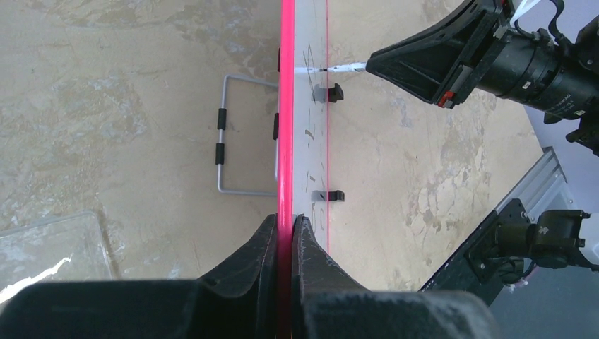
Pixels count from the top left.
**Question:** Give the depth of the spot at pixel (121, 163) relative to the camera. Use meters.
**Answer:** The camera is 0.333 meters from the spot at pixel (121, 163).

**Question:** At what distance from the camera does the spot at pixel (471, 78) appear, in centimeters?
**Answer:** Around 27.7 centimeters.

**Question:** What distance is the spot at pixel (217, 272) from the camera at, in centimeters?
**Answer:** Somewhere near 8.0 centimeters.

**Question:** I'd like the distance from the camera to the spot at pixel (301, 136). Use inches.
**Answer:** The depth is 5.8 inches.

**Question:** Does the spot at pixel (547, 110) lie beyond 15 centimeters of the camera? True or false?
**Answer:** true

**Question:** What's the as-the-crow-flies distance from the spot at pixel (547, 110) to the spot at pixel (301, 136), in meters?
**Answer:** About 0.278 meters apart.

